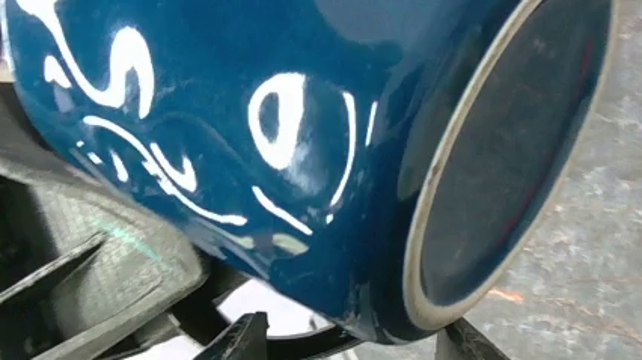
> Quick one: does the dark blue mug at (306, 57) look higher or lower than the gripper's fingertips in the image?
higher
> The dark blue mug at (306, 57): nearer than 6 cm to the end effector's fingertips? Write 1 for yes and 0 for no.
0
